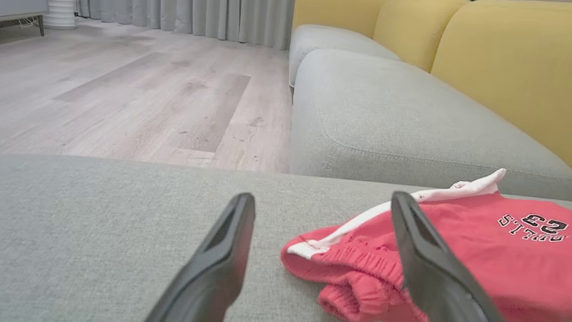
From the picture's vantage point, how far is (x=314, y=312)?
207 mm

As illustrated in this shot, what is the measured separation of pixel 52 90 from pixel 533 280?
1.84m

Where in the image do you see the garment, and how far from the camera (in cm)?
[503,258], 22.5 cm

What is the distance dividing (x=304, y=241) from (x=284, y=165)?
978mm

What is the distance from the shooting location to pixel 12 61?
1.89 metres

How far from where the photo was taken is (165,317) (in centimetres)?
6.6

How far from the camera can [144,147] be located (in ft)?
3.97

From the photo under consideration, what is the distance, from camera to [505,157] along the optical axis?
618 millimetres

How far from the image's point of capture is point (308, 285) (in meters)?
0.23

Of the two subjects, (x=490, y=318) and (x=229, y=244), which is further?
(x=229, y=244)

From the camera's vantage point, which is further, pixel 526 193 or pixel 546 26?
pixel 546 26

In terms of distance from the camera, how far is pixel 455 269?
71mm

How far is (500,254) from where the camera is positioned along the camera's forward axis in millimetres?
228

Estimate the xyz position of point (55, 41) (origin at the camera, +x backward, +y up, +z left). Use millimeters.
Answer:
(-2414, 795, 1527)

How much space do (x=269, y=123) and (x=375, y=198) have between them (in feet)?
4.07

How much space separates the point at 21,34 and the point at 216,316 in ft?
10.19

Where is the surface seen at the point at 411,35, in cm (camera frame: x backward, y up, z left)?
(-180.4, 67.5, -67.1)

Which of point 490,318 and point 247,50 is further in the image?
point 247,50
